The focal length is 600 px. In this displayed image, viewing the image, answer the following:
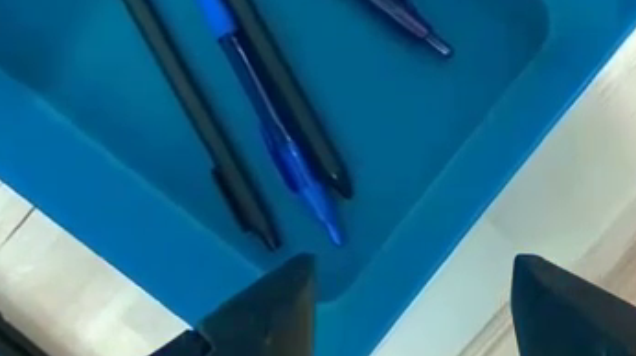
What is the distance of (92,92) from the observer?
0.863 feet

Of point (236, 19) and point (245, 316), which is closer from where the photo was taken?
point (245, 316)

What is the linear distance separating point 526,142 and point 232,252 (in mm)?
133

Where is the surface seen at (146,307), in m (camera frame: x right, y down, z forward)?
(-0.075, 0.057, 0.269)

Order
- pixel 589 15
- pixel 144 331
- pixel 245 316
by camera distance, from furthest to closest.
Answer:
pixel 144 331 → pixel 589 15 → pixel 245 316

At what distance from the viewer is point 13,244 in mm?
272

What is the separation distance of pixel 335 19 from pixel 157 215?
0.111m

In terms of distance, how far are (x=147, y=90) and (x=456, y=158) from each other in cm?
13.5

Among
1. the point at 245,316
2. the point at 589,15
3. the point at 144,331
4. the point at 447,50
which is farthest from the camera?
the point at 144,331

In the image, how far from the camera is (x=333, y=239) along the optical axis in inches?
10.00

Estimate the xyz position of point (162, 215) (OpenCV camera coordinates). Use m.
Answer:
(-0.064, 0.016, 0.255)

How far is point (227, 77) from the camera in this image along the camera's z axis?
0.258m

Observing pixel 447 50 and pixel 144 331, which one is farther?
pixel 144 331

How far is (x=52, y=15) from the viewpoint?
262 mm

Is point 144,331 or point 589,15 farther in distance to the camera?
point 144,331

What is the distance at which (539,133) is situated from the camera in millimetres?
189

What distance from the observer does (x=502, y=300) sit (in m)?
0.255

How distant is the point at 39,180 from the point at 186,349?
0.161 m

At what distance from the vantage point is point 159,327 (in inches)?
10.58

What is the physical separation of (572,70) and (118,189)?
18.1 cm

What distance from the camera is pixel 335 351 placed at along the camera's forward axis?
0.216 m

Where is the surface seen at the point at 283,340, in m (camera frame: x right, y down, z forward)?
(-0.004, 0.022, 0.079)
